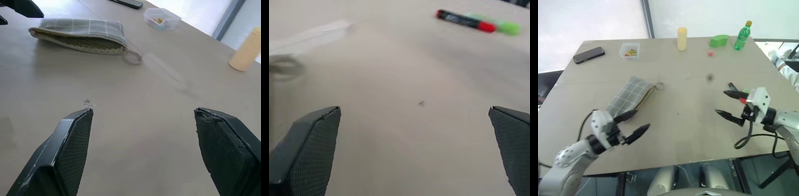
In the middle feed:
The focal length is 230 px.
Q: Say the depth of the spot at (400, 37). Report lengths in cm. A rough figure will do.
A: 39 cm
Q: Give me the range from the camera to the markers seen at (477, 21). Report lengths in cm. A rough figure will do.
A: 46 cm
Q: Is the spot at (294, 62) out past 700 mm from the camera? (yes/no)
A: no
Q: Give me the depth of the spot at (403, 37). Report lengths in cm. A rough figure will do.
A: 39 cm
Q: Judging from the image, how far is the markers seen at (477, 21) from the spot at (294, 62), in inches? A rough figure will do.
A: 14 in
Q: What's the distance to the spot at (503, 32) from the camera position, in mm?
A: 474 mm
